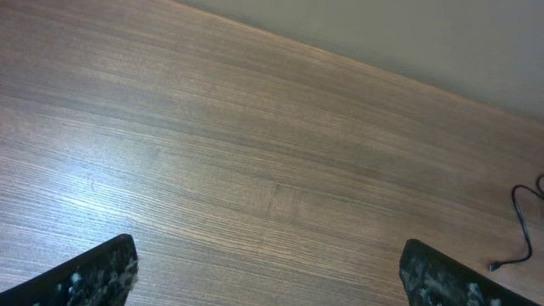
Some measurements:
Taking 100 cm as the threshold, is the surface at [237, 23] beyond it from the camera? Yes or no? No
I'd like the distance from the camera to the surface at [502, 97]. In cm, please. 54.3 cm
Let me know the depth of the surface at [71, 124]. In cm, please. 36.7 cm
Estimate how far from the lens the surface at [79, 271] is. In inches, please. 2.7 in
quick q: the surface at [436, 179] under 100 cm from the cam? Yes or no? Yes
